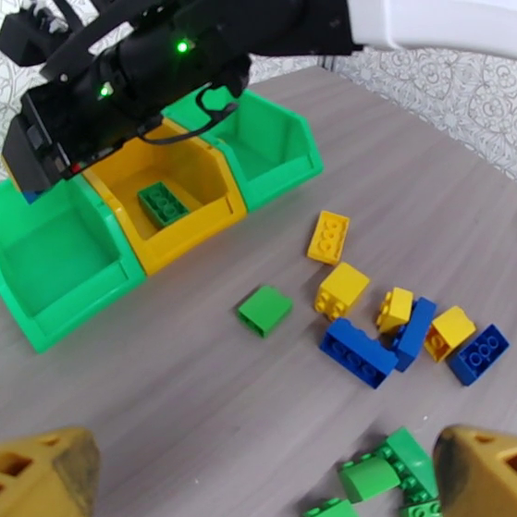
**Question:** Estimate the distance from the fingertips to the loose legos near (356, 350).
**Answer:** About 8.8 inches straight-line.

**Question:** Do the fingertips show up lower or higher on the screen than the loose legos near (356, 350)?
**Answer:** In the image, the fingertips appear lower than the loose legos near (356, 350).

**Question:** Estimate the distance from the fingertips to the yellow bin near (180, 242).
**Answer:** About 11.0 inches straight-line.

